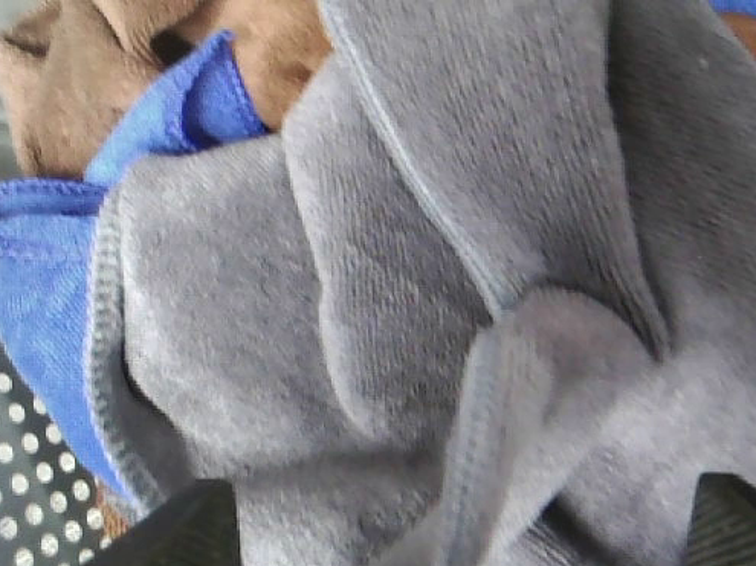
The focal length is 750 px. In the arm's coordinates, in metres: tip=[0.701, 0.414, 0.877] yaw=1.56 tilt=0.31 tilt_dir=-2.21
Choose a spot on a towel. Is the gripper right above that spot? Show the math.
Towel: pixel (544, 270)
Where the gripper would land: (460, 530)
Offset right in the picture ≈ 0.007 m
Offset up in the picture ≈ 0.038 m
Picture right, in the arm's axes = (cos(yaw), sin(yaw)) = (cos(1.56), sin(1.56)) = (0.011, 1.000)
Picture up, in the arm's axes = (-sin(yaw), cos(yaw)) = (-1.000, 0.011)
Move = offset right * picture right + offset up * picture up = 0.007 * (0.011, 1.000) + 0.038 * (-1.000, 0.011) = (-0.038, 0.007) m
Target = tip + move = (0.701, 0.414) + (-0.038, 0.007) = (0.663, 0.421) m
Length of the move = sqrt((-0.038)^2 + 0.007^2) = 0.039 m
Lined up (within 0.02 m)? 0.039 >= 0.02, so no
